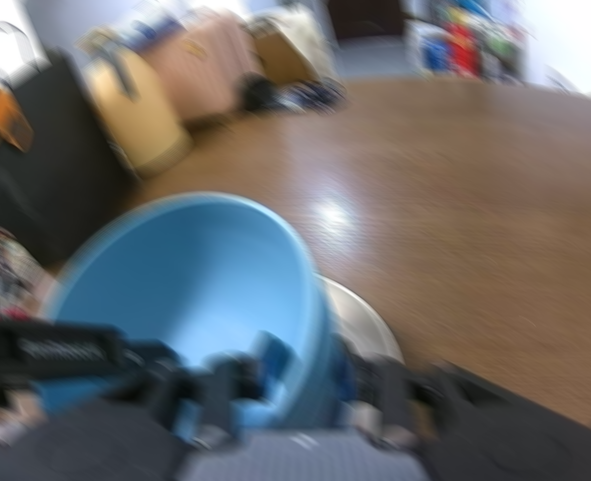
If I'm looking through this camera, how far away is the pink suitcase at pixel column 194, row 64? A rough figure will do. 549 mm.
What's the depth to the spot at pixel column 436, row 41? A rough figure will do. 1632 mm.
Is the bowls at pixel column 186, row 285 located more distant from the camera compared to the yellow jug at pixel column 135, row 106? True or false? False.
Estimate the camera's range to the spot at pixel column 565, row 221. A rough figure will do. 234 mm.
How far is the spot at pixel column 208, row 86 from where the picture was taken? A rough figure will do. 584 mm.
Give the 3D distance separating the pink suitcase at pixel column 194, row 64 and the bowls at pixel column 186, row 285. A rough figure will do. 554 mm.
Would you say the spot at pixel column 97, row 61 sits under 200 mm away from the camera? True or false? False.
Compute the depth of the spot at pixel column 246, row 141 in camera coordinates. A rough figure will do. 526 mm.
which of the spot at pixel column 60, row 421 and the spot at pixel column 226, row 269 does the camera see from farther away The spot at pixel column 226, row 269.
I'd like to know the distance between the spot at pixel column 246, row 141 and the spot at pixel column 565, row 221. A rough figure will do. 485 mm.
